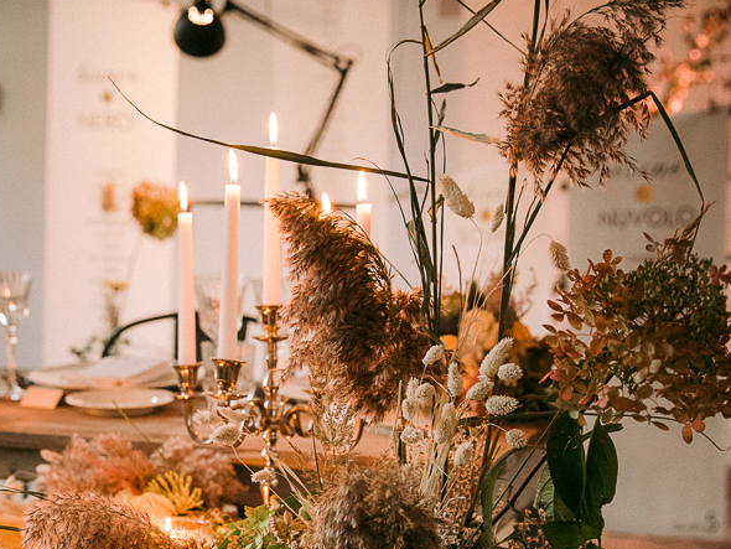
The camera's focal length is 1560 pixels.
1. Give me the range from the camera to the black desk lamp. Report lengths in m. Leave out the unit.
3.37
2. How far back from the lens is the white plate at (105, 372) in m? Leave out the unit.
2.62
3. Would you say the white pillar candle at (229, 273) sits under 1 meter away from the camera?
no
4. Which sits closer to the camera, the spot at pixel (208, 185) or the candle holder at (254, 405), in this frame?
candle holder at (254, 405)
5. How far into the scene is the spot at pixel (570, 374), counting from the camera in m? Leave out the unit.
1.34
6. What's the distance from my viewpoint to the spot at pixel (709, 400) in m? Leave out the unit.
1.32
